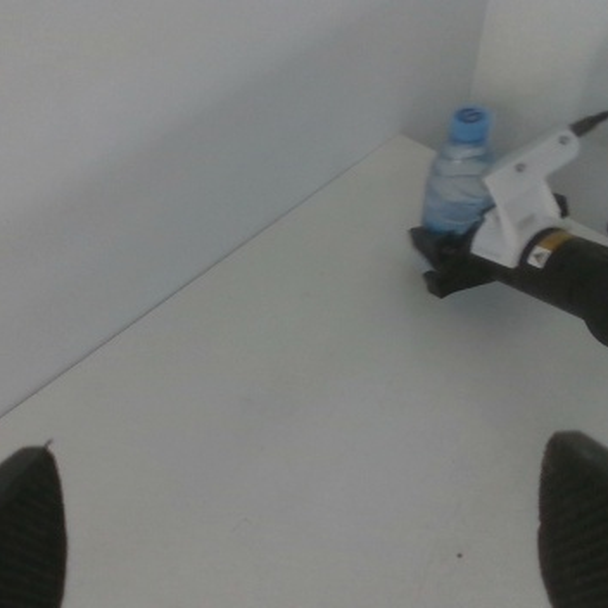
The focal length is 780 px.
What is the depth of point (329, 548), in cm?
56.9
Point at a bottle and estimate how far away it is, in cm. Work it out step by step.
Position in the image: (456, 196)
Opposite edges: (454, 234), (465, 106)
Size in pixels = √((465 - 454)² + (234 - 106)²) = 128 px
Physical size ≈ 11.0 cm
Depth = focal length · physical size / size in pixels = 780 · 11.0 / 128 = 67.0 cm
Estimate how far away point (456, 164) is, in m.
0.669
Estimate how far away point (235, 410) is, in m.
0.654
